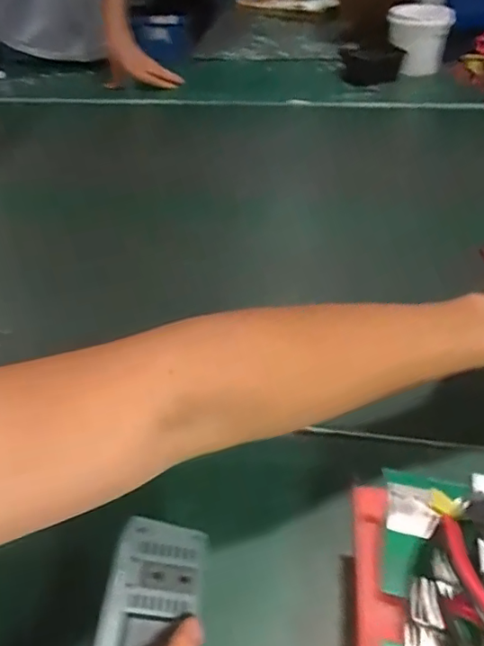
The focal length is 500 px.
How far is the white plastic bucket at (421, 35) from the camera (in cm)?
113.2
